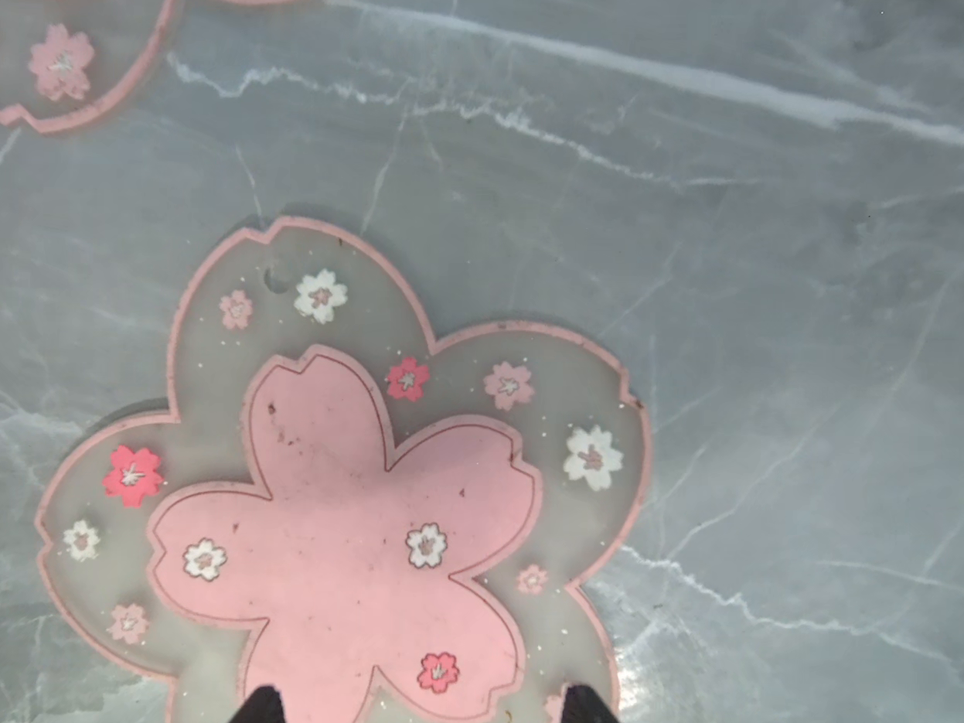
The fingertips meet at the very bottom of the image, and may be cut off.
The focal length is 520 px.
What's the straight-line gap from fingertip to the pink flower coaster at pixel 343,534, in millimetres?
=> 51
